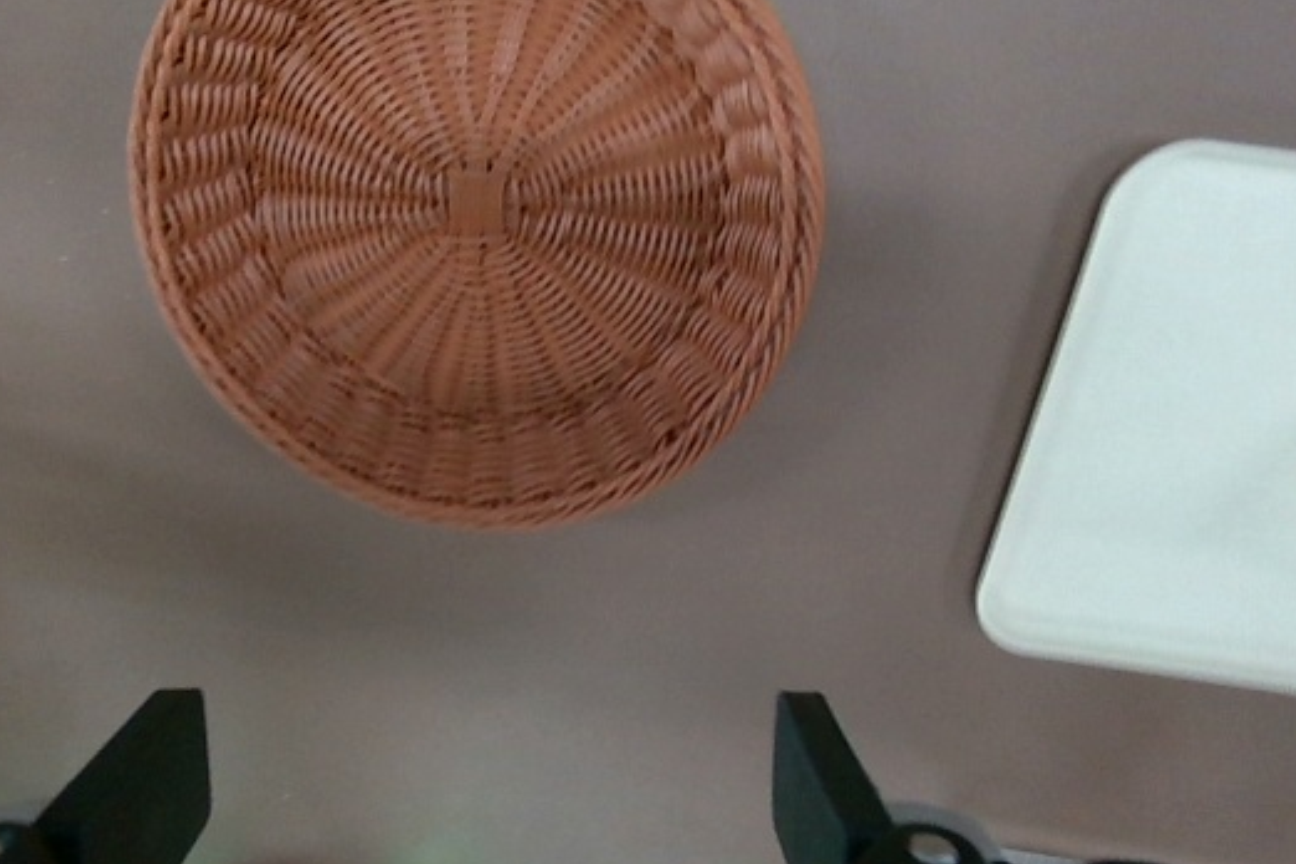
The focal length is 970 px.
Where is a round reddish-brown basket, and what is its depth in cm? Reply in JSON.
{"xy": [477, 160], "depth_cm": 43.8}
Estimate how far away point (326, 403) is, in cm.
46.8
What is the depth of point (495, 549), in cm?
52.5
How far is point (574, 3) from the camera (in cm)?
40.5
